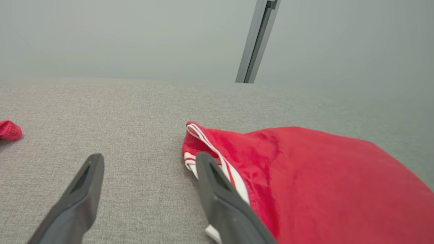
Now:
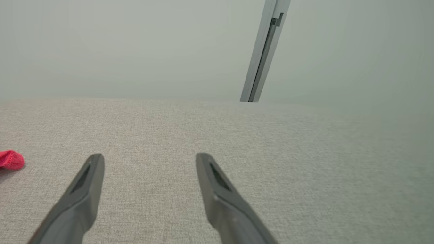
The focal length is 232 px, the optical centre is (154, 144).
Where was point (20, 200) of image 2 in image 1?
[19, 167]
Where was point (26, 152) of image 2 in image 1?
[24, 125]
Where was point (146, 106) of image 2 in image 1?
[141, 84]
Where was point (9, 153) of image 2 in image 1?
[7, 123]
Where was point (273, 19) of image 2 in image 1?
[268, 2]
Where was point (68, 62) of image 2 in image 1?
[62, 43]
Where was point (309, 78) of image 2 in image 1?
[303, 63]
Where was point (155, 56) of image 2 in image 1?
[150, 37]
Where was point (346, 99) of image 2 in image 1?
[338, 84]
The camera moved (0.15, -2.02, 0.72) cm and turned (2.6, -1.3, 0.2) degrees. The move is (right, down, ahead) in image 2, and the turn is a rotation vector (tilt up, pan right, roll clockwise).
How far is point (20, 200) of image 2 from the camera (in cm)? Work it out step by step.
Same point in image 1: (19, 167)
Lens distortion: small
With the camera's turn undone = (19, 167) rotated by (-2.6, 1.3, -0.2) degrees = (25, 178)
Shift in y = 178 − 200 = -22 px
Pixels from centre = 178 − 144 = 34 px
Depth = (focal length × move down − pixels from centre × move ahead) / shift = (232 × (-2.02) − 34 × 0.72) / (-22) = (-468.64 − 24.48) / (-22) = -493.12 / (-22) = 22.4 cm
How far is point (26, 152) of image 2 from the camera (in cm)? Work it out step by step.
Same point in image 1: (24, 125)
Lens distortion: small
With the camera's turn undone = (24, 125) rotated by (-2.6, 1.3, -0.2) degrees = (31, 136)
Shift in y = 136 − 152 = -16 px
Pixels from centre = 136 − 144 = -8 px
Depth = (focal length × move down − pixels from centre × move ahead) / shift = (232 × (-2.02) − (-8) × 0.72) / (-16) = (-468.64 − (-5.76)) / (-16) = -462.88 / (-16) = 28.9 cm
